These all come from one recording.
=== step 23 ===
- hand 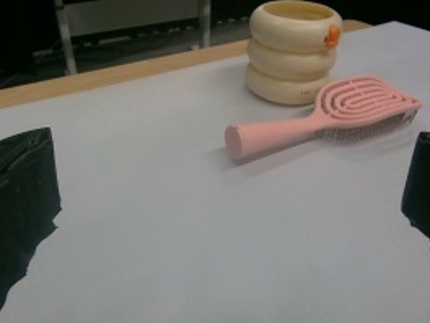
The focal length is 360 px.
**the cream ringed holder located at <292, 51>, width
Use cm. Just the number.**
9.7

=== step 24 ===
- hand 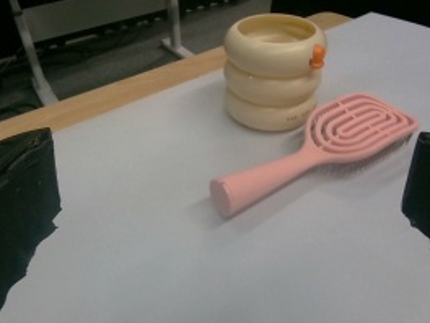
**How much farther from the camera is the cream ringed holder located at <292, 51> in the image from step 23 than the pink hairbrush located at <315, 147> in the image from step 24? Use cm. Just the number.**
5.7

